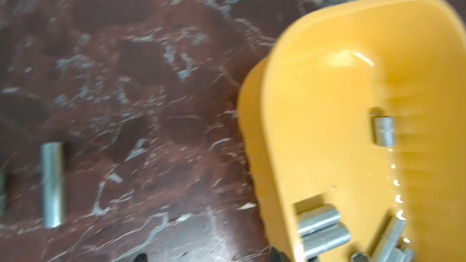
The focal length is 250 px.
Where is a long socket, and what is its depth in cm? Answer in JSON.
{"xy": [51, 150], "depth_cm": 14.6}
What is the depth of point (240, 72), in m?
0.190
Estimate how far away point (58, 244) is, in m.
0.156
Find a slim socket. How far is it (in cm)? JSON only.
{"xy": [387, 244], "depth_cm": 21.5}
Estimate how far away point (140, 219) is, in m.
0.170
